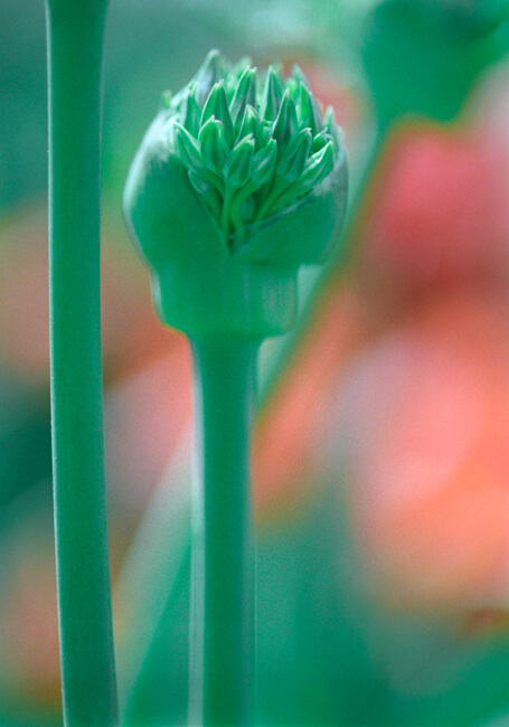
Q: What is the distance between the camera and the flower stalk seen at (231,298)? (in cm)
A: Approximately 18.0 centimeters.
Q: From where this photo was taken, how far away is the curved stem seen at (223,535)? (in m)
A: Approximately 0.185 meters.
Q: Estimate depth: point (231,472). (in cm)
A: Approximately 18.4 centimeters.
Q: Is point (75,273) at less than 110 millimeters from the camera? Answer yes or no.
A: No.
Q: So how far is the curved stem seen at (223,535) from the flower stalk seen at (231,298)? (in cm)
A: Approximately 3.8 centimeters.
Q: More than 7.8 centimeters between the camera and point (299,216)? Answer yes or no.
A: Yes.
